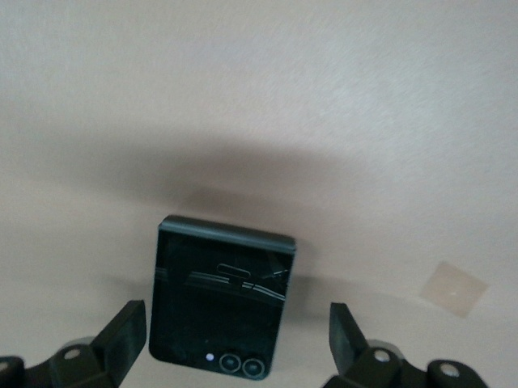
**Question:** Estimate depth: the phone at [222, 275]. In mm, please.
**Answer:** 162 mm

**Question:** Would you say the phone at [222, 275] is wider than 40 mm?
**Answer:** Yes

